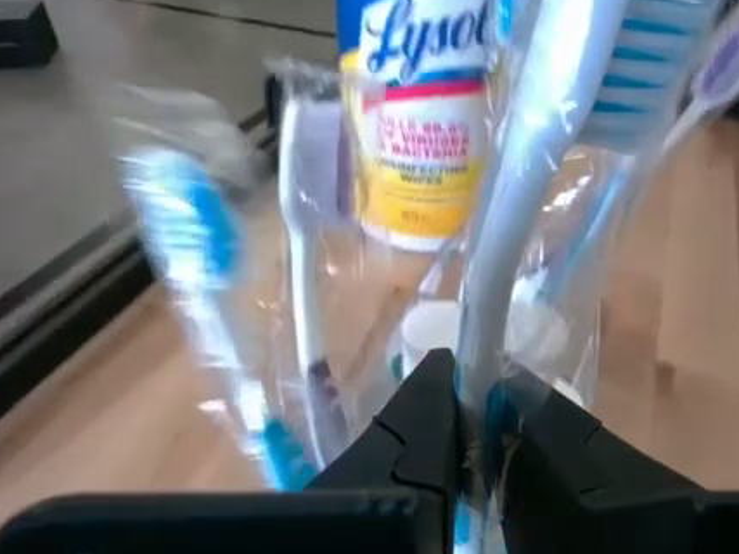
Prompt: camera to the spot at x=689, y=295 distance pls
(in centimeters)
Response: Approx. 31.8 centimeters

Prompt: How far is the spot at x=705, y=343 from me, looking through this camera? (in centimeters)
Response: Approx. 29.1 centimeters

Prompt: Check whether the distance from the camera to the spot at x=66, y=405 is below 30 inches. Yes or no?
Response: Yes

